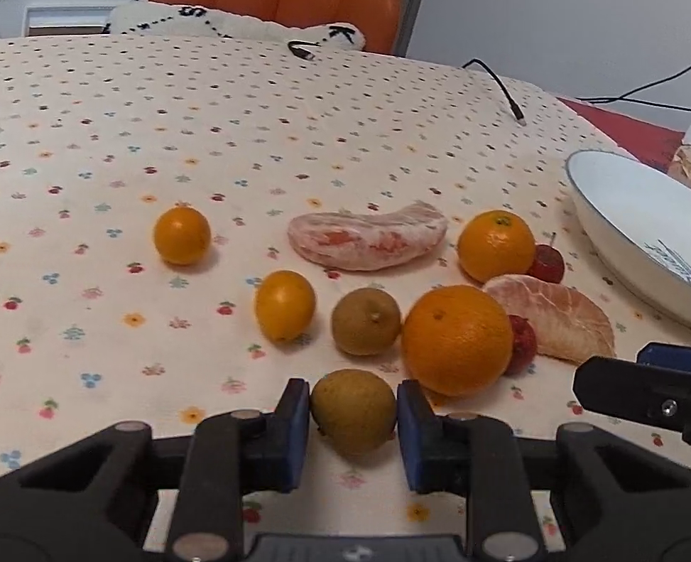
more distant: point 481,440 or point 557,206 ... Point 557,206.
point 268,512 depth estimate ... 14.7 centimeters.
point 84,361 vs point 216,454 farther ... Point 84,361.
distance from point 327,274 to point 268,512 ... 12.2 centimeters.
depth at point 118,164 ... 27.8 centimeters.
point-to-point distance point 118,164–point 84,361 ... 14.7 centimeters.
point 327,274 distance from viewpoint ... 24.4 centimeters.
